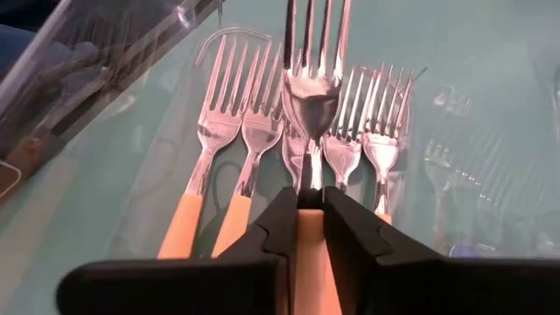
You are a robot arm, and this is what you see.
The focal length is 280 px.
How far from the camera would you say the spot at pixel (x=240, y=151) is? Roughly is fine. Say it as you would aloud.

one hundred fifty-one millimetres

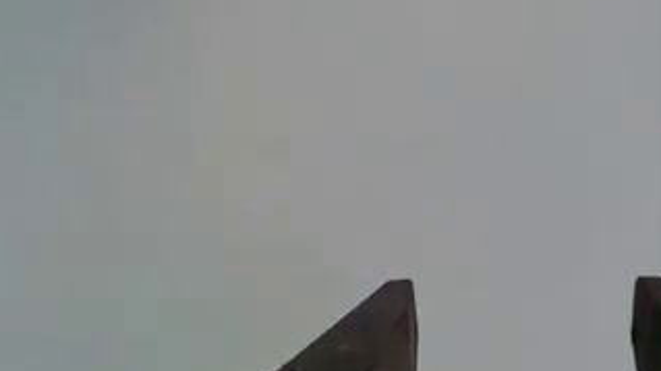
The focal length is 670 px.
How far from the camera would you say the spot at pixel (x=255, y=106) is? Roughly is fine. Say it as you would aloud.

two hundred seventy-three millimetres

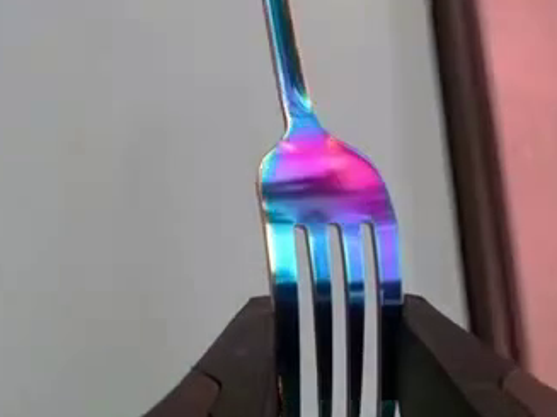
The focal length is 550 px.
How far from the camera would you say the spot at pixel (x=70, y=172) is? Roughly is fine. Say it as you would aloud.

two hundred thirty millimetres

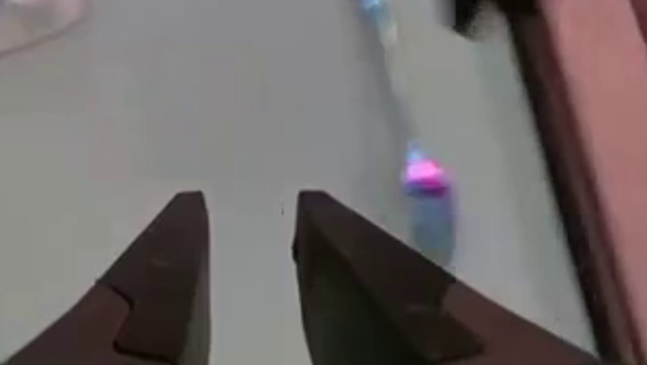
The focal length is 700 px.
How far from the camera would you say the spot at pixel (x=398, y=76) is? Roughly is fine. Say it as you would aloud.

four hundred twenty-four millimetres

